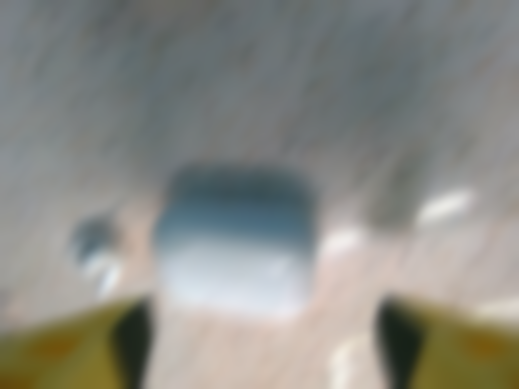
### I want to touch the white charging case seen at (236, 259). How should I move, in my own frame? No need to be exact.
9 mm to the left, then 8 mm up, then 17 mm forward

